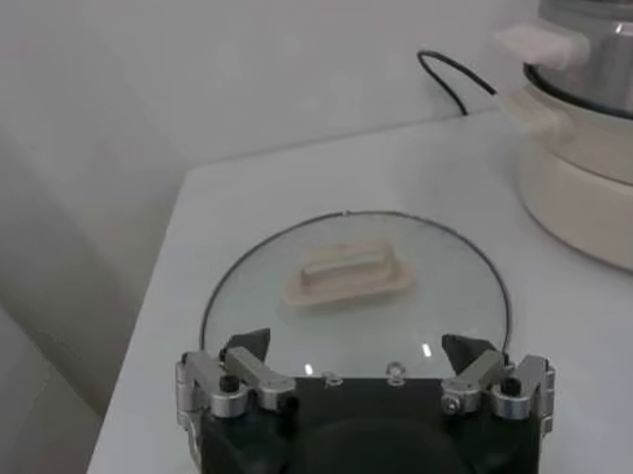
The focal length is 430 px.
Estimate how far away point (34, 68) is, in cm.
56.1
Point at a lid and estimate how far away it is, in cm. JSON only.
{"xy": [363, 283], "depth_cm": 37.4}
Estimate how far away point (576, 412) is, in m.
0.299
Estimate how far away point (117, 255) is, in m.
0.748
